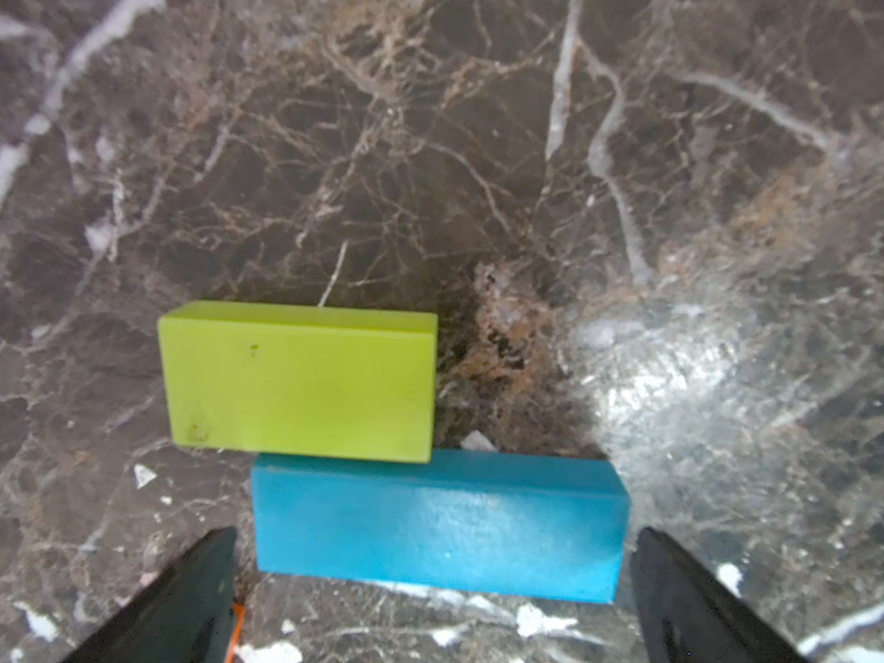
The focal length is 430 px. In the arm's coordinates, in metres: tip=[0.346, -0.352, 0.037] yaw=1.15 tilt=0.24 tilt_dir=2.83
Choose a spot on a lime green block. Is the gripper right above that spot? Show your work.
Lime green block: pixel (286, 380)
Spot straight below the gripper: (435, 526)
Error right in the image: about -0.032 m
Error up in the image: about 0.035 m
Image right, in the arm's axes = (cos(yaw), sin(yaw)) = (cos(1.15), sin(1.15)) = (0.408, 0.913)
Image up, in the arm's axes = (-sin(yaw), cos(yaw)) = (-0.913, 0.408)
Move = error right * image right + error up * image up = -0.032 * (0.408, 0.913) + 0.035 * (-0.913, 0.408) = (-0.045, -0.015) m
New position = tip + move = (0.346, -0.352) + (-0.045, -0.015) = (0.301, -0.367) m
Length of the move = sqrt((-0.045)^2 + (-0.015)^2) = 0.047 m
Lined up (within 0.02 m)? 0.047 >= 0.02, so no
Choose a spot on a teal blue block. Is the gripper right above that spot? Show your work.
Teal blue block: pixel (513, 524)
Spot straight below the gripper: (435, 526)
Error right in the image: about 0.019 m
Error up in the image: about 0.001 m
Image right, in the arm's axes = (cos(yaw), sin(yaw)) = (cos(1.15), sin(1.15)) = (0.408, 0.913)
Image up, in the arm's axes = (-sin(yaw), cos(yaw)) = (-0.913, 0.408)
Move = error right * image right + error up * image up = 0.019 * (0.408, 0.913) + 0.001 * (-0.913, 0.408) = (0.007, 0.018) m
New position = tip + move = (0.346, -0.352) + (0.007, 0.018) = (0.353, -0.334) m
Length of the move = sqrt(0.007^2 + 0.018^2) = 0.019 m
Lined up (within 0.02 m)? 0.019 < 0.02, so yes
